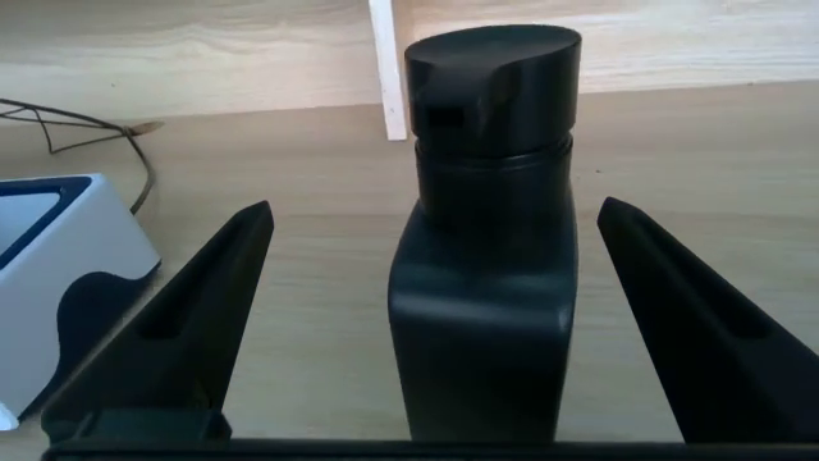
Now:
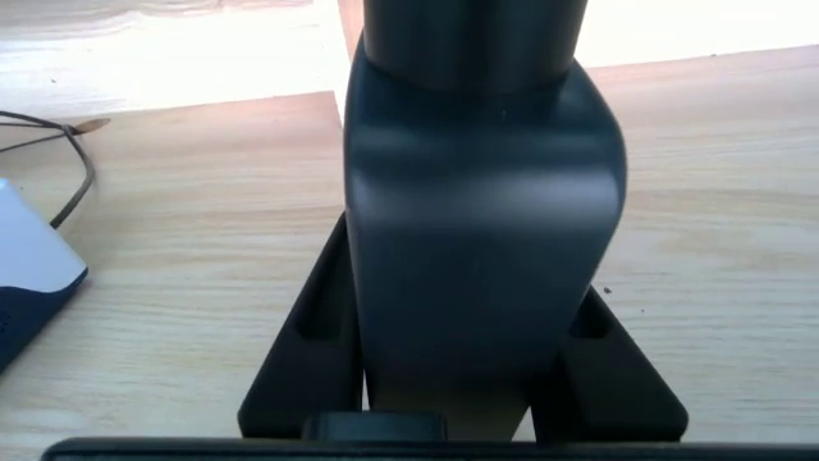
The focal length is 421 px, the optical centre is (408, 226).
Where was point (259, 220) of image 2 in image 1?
[312, 223]
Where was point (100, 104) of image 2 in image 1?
[155, 108]
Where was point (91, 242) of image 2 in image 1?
[159, 236]
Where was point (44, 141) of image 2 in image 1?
[103, 141]
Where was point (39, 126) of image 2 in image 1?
[99, 127]
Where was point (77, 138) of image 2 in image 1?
[136, 140]
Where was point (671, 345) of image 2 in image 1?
hidden
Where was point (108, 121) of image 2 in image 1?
[161, 124]
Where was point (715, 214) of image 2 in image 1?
[750, 235]
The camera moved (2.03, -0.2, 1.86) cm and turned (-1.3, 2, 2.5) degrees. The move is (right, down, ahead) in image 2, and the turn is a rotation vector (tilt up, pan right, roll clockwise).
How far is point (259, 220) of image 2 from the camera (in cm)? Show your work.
Same point in image 1: (312, 223)
Lens distortion: small
Corrected for the turn = (312, 223) rotated by (1.3, -2, -2.5) degrees = (296, 218)
Disparity in x = 296 - 259 = 37 px
Pixels from centre = 296 - 408 = -112 px
Depth = (focal length * move right - pixels from centre * move ahead) / disparity = (421 * 2.03 - (-112) * 1.86) / 37 = (854.63 - (-208.32)) / 37 = 1062.95 / 37 = 28.7 cm
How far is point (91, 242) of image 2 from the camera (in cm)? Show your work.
Same point in image 1: (159, 236)
Lens distortion: small
Corrected for the turn = (159, 236) rotated by (1.3, -2, -2.5) degrees = (139, 238)
Disparity in x = 139 - 91 = 48 px
Pixels from centre = 139 - 408 = -269 px
Depth = (focal length * move right - pixels from centre * move ahead) / disparity = (421 * 2.03 - (-269) * 1.86) / 48 = (854.63 - (-500.34)) / 48 = 1354.97 / 48 = 28.2 cm
